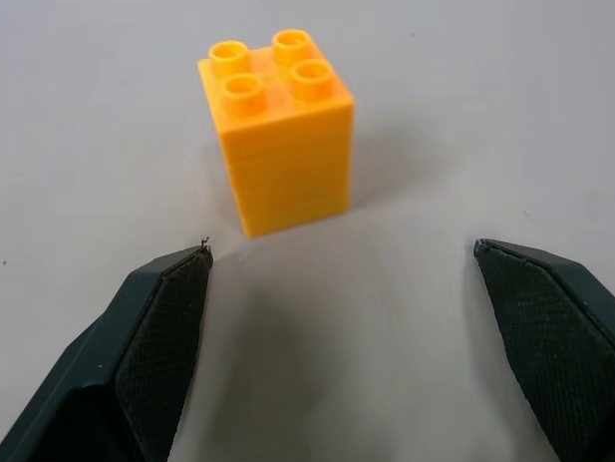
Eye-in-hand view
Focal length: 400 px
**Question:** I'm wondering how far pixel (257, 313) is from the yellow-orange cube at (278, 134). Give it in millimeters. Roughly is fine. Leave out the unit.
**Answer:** 43

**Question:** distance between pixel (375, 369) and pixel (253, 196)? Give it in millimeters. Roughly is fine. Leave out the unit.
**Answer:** 49

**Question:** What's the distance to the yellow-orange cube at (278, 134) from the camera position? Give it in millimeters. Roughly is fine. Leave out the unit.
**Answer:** 86

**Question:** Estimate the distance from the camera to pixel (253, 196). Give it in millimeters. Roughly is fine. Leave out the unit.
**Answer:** 96

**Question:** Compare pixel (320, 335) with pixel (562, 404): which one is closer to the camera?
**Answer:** pixel (562, 404)

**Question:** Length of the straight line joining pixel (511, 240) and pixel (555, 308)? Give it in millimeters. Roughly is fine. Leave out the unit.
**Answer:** 41

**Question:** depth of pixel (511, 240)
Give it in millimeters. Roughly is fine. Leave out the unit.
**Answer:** 106

